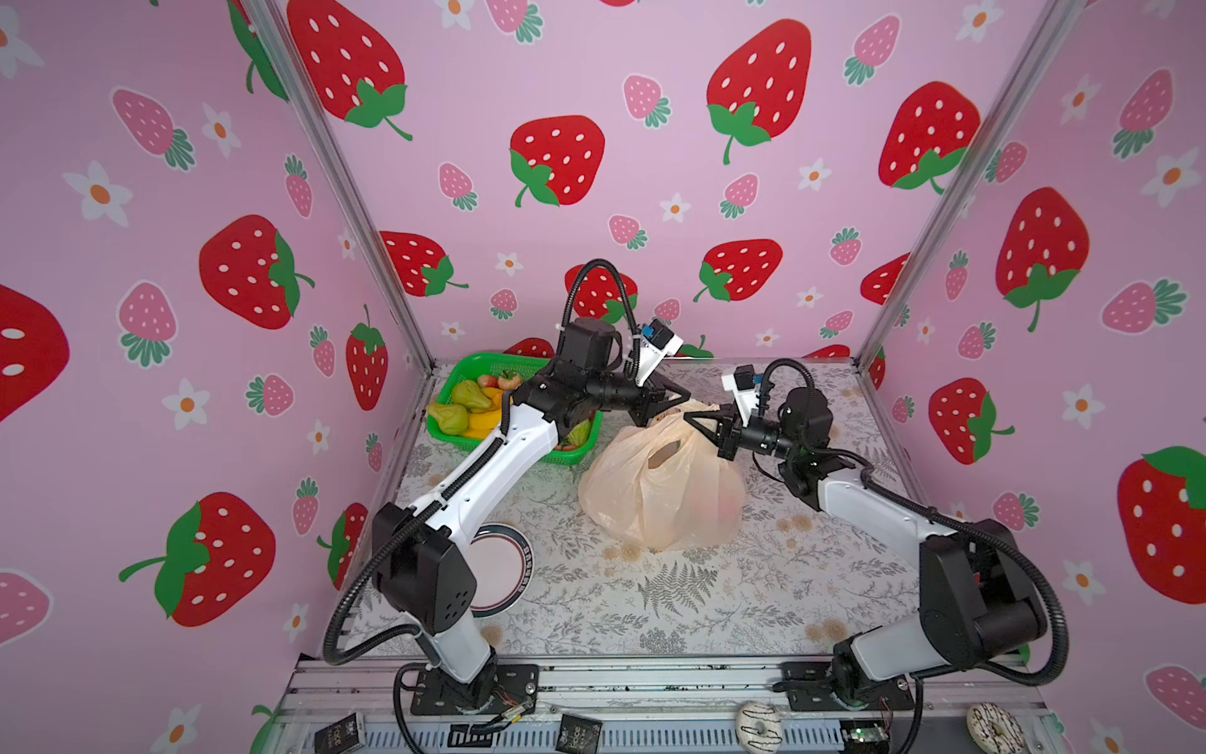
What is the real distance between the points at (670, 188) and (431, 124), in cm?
45.9
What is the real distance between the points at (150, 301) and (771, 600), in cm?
100.9
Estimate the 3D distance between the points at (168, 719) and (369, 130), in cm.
93.3
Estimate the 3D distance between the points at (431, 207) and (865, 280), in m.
0.99
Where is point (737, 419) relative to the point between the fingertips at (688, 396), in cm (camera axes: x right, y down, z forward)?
7.9, 3.7, -0.2
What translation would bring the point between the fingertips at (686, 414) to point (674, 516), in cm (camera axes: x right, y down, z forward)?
-1.8, 18.3, 2.1
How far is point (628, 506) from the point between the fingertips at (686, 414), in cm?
19.5
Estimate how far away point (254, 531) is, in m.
0.69
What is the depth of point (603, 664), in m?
0.79
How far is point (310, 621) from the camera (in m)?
0.80
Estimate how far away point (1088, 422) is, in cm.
66.6
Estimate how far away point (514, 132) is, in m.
0.85
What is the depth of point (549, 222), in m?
0.97
